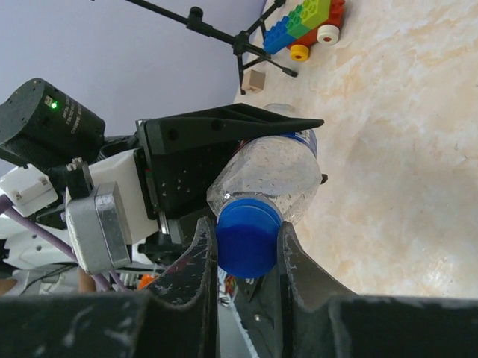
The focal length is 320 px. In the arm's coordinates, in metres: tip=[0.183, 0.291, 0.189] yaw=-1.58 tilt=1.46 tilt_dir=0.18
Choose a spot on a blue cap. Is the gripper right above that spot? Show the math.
Blue cap: pixel (249, 220)
Where the gripper would land: (467, 268)
Offset right in the image ≈ 0.013 m, after correcting for the viewing angle (in raw pixels, the point is left of the landing spot)
Offset up in the image ≈ -0.003 m
Image right, in the arm's axes = (cos(yaw), sin(yaw)) = (cos(-1.58), sin(-1.58)) = (-0.009, -1.000)
Image up, in the arm's axes = (-sin(yaw), cos(yaw)) = (1.000, -0.009)
Move = offset right · image right + offset up · image up = 0.013 · (-0.009, -1.000) + (-0.003) · (1.000, -0.009) = (-0.003, -0.013) m
Target = tip + move = (0.183, 0.291) + (-0.003, -0.013) = (0.180, 0.278) m
Length of the move = √((-0.003)² + (-0.013)²) = 0.013 m
Lined up (within 0.02 m)? 0.013 < 0.02, so yes
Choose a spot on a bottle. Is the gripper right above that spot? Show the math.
Bottle: pixel (263, 189)
Where the gripper would land: (467, 268)
Offset right in the image ≈ -0.008 m
Offset up in the image ≈ 0.025 m
Image right, in the arm's axes = (cos(yaw), sin(yaw)) = (cos(-1.58), sin(-1.58)) = (-0.009, -1.000)
Image up, in the arm's axes = (-sin(yaw), cos(yaw)) = (1.000, -0.009)
Move = offset right · image right + offset up · image up = -0.008 · (-0.009, -1.000) + 0.025 · (1.000, -0.009) = (0.025, 0.008) m
Target = tip + move = (0.183, 0.291) + (0.025, 0.008) = (0.208, 0.299) m
Length of the move = √(0.025² + 0.008²) = 0.026 m
Lined up (within 0.02 m)? 0.026 ≥ 0.02, so no
